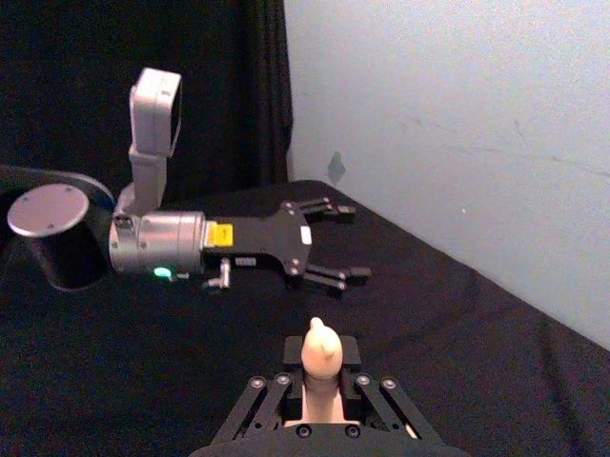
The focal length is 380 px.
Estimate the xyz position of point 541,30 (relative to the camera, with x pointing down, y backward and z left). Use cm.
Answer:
(-20.5, -38.4, -24.7)

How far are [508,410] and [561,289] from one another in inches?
7.05

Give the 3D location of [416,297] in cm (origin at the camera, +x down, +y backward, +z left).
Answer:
(8.6, -47.1, -14.3)

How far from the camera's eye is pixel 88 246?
302mm

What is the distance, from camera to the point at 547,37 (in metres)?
0.381

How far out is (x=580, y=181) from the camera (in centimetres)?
38.5

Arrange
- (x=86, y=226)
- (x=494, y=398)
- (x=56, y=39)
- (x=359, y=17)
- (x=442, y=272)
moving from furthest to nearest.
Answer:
(x=56, y=39) → (x=359, y=17) → (x=442, y=272) → (x=494, y=398) → (x=86, y=226)

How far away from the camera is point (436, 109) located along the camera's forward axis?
530mm

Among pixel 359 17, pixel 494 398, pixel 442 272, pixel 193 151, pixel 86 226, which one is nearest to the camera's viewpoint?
pixel 86 226

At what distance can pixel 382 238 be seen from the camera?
61.3cm

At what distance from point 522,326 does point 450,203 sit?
0.197 m

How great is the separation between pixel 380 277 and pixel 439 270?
3.39 inches

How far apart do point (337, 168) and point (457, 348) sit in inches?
19.08

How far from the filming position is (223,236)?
33.4 cm

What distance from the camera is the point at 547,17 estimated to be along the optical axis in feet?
1.237

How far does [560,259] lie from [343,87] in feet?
1.552

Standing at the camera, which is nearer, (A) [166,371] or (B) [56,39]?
(A) [166,371]

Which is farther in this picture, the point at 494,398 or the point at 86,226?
the point at 494,398

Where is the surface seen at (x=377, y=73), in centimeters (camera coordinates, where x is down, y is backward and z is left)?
(-25.7, -61.7, -12.4)

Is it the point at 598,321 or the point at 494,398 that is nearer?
the point at 494,398

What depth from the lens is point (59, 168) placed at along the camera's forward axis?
0.789 m

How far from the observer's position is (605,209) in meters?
0.370

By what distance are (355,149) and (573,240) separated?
0.408 meters
